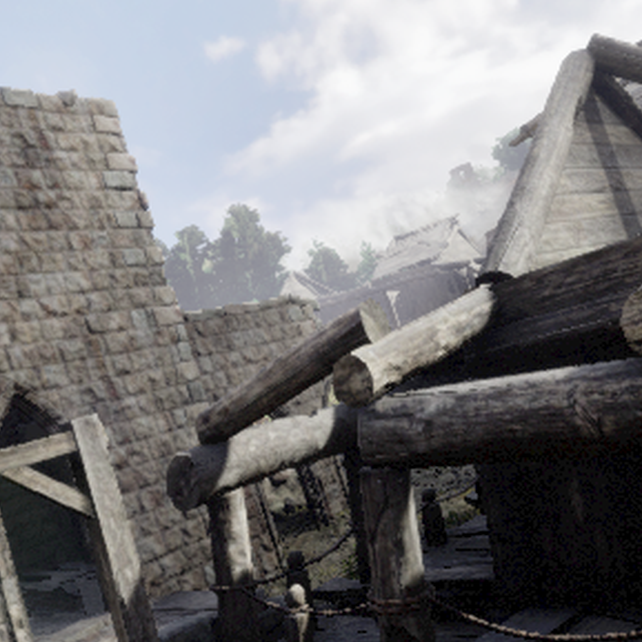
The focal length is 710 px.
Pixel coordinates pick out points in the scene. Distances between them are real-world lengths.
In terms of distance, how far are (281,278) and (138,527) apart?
6241 centimetres

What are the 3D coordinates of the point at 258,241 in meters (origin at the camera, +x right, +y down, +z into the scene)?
(-6.80, -8.10, 73.36)

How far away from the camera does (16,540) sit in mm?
15546

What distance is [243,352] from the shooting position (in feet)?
55.7

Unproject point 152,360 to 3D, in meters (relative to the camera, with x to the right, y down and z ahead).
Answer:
(-3.29, 0.78, 13.34)

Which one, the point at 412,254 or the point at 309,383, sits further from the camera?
the point at 412,254

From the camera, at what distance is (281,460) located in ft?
26.2

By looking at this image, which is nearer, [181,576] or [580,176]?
[580,176]

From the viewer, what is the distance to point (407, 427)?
5534mm

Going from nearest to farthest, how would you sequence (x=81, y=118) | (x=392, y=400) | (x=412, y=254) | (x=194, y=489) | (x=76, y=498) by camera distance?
(x=392, y=400), (x=76, y=498), (x=194, y=489), (x=81, y=118), (x=412, y=254)

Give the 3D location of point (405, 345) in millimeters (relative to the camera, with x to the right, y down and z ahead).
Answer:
(640, 214, 6198)

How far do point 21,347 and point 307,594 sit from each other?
628 centimetres

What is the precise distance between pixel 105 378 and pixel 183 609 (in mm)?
4237

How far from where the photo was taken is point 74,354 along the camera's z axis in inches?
474

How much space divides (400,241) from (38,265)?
43.0m

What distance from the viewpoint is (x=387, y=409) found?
5.73 meters

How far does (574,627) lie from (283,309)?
1274 cm

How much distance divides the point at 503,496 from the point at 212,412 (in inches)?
117

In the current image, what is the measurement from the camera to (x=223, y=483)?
23.8 feet

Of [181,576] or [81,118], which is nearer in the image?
[181,576]

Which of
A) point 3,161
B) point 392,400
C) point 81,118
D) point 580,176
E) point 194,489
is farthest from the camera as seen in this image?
point 81,118

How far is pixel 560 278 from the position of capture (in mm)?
7106

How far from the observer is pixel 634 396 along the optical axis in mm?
4529
